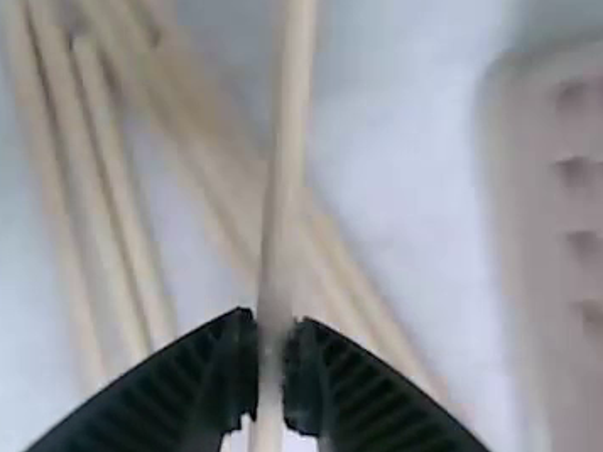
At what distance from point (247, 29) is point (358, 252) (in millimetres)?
60

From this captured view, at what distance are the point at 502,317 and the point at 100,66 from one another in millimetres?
118

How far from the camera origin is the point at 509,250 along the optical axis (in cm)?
19.7

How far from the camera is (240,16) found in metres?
0.175

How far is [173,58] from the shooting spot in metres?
0.173

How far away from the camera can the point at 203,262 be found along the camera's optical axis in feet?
0.592

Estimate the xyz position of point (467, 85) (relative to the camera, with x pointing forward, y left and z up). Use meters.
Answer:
(0.191, -0.042, 0.035)

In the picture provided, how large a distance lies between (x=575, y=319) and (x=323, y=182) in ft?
0.220

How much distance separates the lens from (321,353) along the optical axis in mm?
128

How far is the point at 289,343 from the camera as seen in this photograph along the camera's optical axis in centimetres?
13.9

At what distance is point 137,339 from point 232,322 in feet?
0.177

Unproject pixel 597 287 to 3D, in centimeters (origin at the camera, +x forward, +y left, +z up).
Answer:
(16.6, -6.4, -1.3)

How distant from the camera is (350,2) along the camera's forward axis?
0.181m

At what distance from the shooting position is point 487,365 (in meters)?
0.201

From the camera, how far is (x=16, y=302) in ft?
0.564

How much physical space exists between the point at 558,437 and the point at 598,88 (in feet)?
0.300

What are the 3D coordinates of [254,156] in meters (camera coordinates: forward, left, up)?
(0.180, 0.011, 0.017)

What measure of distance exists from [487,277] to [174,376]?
0.351 feet
